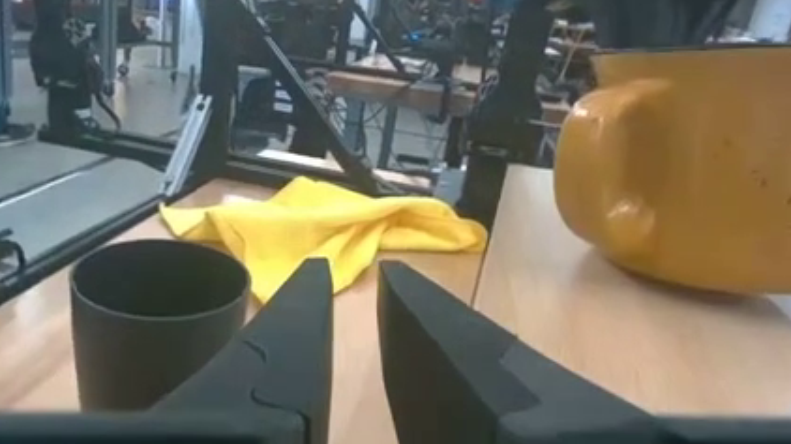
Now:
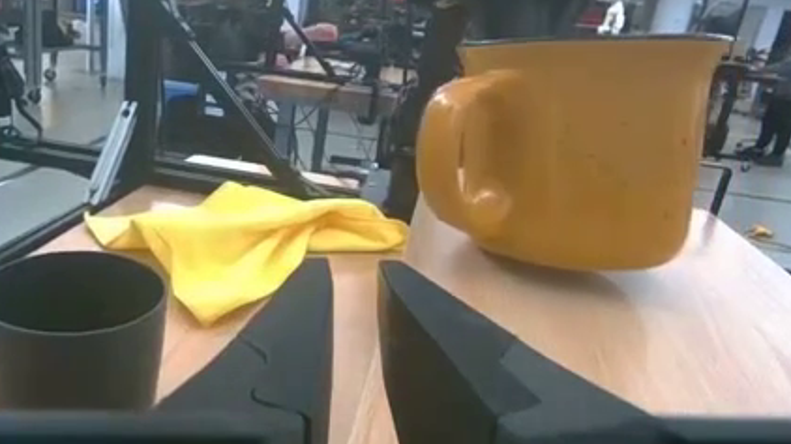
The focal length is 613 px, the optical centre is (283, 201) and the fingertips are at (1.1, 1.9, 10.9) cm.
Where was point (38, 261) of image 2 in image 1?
[119, 248]
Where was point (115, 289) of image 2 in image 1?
[203, 276]
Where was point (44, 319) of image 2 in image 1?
[134, 303]
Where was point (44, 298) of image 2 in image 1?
[136, 283]
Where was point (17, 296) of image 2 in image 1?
[111, 280]
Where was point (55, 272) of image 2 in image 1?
[145, 258]
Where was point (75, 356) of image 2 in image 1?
[161, 340]
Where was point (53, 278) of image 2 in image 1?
[145, 263]
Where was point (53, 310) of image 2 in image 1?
[143, 294]
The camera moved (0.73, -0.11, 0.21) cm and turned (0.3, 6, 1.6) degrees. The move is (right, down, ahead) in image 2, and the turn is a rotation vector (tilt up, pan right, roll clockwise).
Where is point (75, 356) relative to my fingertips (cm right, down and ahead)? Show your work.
Same point in image 1: (161, 340)
Lens distortion: small
Without the rotation = (161, 340) rotated by (-0.3, -6, -1.6) degrees = (97, 351)
Parallax in x = 97 - 75 = 22 px
Pixels from centre = 97 - 283 = -186 px
Depth = (focal length * move right - pixels from centre * move ahead) / parallax = (613 * 0.73 - (-186) * 0.21) / 22 = (447.49 - (-39.06)) / 22 = 486.55 / 22 = 22.1 cm
Right of the camera = (x - centre x) * depth / focal length = (75 - 283) * 22.1 / 613 = -7.5 cm
Down from the camera = (y - centre y) * depth / focal length = (356 - 201) * 22.1 / 613 = 5.6 cm
From the fingertips = (right, down, depth) - fingertips = (-7.5, 5.6, 22.1) - (1.1, 1.9, 10.9) = (-8.6, 3.7, 11.2) cm
If I closed now, would that point be between the fingertips? no
